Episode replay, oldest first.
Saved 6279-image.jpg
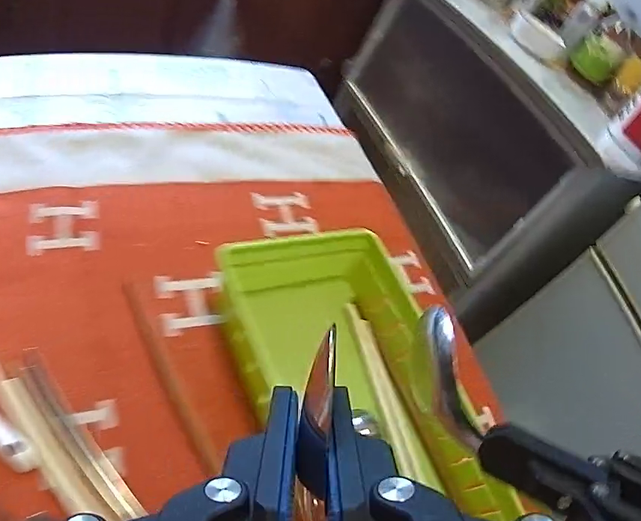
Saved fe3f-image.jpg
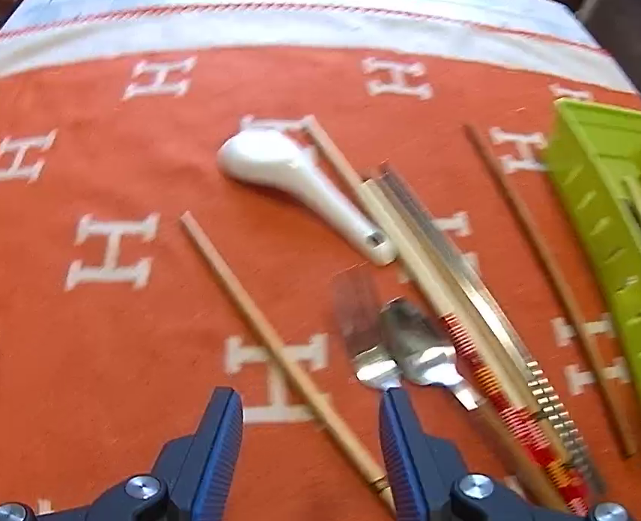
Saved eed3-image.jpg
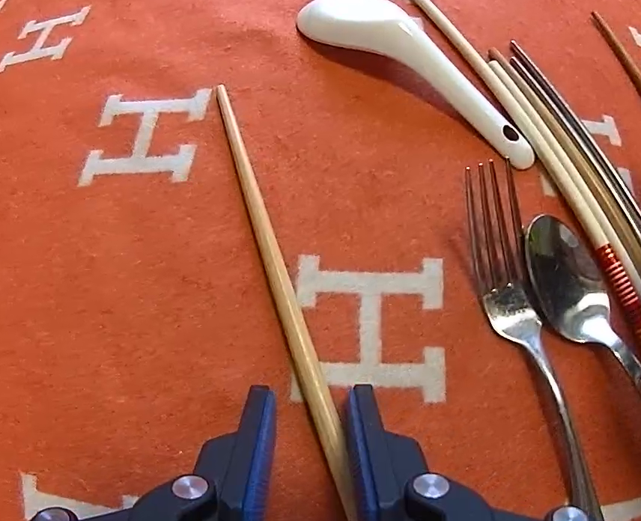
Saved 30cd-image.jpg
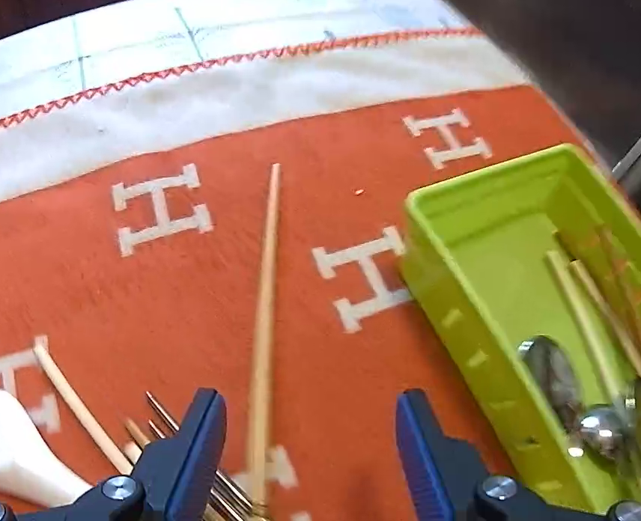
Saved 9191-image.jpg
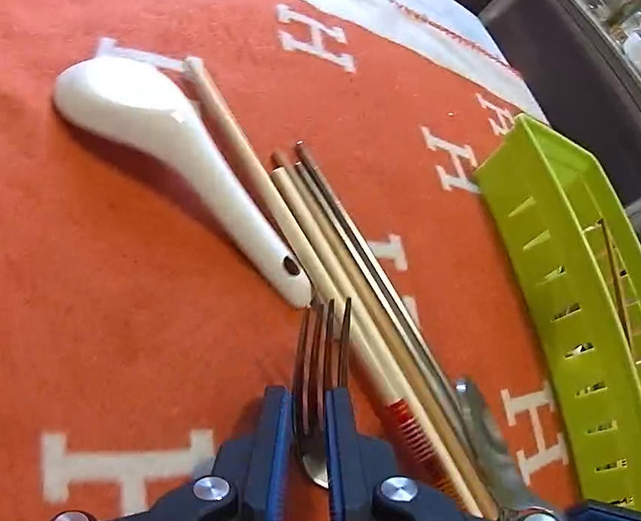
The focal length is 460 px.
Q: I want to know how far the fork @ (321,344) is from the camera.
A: It's roughly 14.2 cm from the lens.
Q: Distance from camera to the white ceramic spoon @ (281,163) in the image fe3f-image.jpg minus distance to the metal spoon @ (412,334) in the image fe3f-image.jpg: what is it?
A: Approximately 3.4 cm.
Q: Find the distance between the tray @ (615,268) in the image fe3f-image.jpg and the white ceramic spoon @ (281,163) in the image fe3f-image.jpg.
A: roughly 20.4 cm
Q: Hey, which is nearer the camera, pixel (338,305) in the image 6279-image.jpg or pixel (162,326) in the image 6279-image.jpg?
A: Pretty sure it's pixel (162,326) in the image 6279-image.jpg.
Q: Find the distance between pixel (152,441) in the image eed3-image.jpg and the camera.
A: Roughly 12.3 cm from the viewpoint.
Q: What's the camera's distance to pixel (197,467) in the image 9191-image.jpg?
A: 10.7 cm.
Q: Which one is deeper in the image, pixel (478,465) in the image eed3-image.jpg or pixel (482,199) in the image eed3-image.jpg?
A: My answer is pixel (482,199) in the image eed3-image.jpg.
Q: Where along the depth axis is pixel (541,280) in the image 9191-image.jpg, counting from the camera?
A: Depth: 21.9 cm.
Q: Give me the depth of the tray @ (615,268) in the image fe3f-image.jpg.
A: Its depth is about 23.4 cm.
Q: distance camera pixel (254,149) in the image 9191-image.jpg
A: It's about 17.0 cm away.
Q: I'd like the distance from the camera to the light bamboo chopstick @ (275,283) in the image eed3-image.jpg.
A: The camera is 13.9 cm from the light bamboo chopstick @ (275,283) in the image eed3-image.jpg.
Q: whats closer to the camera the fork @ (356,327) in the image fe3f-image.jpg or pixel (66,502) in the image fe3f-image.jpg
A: Pixel (66,502) in the image fe3f-image.jpg is the nearer one.
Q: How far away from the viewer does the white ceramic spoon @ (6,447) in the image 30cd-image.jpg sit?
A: About 13.5 cm.
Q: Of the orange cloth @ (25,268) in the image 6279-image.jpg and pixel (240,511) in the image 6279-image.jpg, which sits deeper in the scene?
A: The orange cloth @ (25,268) in the image 6279-image.jpg lies farther out.
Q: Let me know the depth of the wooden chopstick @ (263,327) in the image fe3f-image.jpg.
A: Approximately 21.1 cm.
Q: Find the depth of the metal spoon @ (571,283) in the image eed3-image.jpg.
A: Roughly 13.3 cm from the viewpoint.
